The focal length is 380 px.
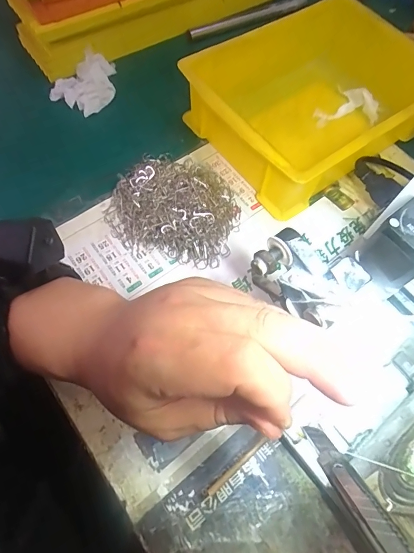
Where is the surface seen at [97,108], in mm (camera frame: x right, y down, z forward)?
(-122, -188, 409)

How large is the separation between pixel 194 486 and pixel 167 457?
0.027 metres

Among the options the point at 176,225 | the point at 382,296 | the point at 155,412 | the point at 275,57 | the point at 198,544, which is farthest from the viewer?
the point at 275,57

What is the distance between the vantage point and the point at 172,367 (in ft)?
0.524

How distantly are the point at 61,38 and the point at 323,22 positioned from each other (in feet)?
0.954

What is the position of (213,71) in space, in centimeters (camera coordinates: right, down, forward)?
(0.6, -21.1, 37.2)

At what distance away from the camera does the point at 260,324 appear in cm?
16.5

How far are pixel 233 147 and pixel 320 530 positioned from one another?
0.349 metres

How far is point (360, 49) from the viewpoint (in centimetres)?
44.1

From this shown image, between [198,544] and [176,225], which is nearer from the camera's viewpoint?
[198,544]

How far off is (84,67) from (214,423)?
1.363 ft

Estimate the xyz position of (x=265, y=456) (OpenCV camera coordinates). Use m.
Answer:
(0.044, 0.134, 0.289)

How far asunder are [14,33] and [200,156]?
0.967ft

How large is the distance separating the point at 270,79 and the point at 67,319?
1.174 ft

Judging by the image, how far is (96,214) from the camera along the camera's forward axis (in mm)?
361

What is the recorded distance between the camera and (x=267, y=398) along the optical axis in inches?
6.15

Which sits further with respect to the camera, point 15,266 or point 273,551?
point 273,551

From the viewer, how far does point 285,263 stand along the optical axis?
0.721ft

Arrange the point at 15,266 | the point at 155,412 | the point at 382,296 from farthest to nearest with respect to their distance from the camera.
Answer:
the point at 382,296, the point at 15,266, the point at 155,412

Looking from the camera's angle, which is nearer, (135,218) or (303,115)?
(135,218)

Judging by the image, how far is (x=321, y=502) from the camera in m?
0.277

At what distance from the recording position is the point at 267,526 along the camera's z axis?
0.885 ft

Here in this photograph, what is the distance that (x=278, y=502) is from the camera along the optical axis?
0.275 metres
